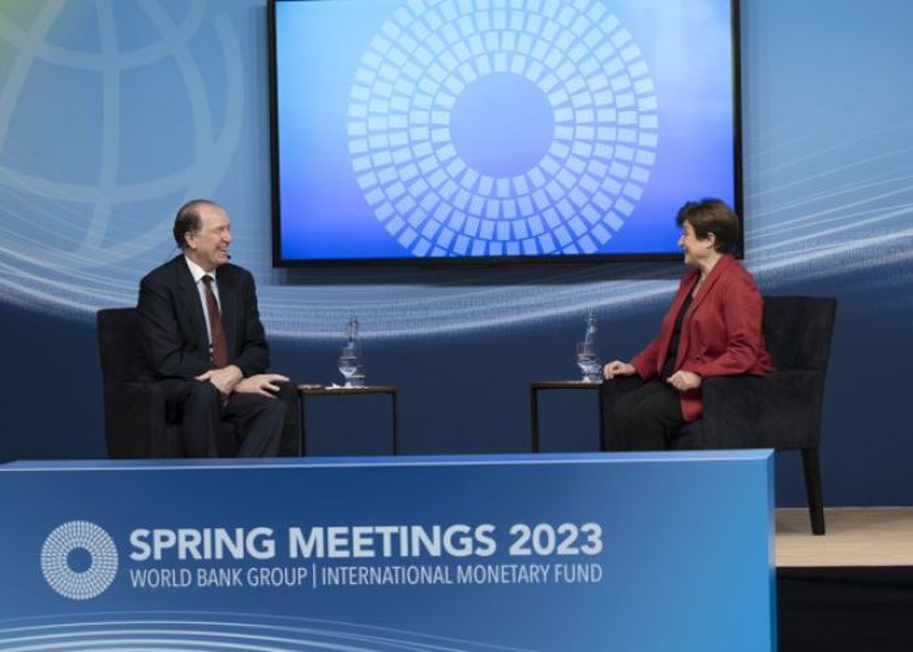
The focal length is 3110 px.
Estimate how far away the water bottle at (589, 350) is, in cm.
1224.2
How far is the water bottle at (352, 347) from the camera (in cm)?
1229.7
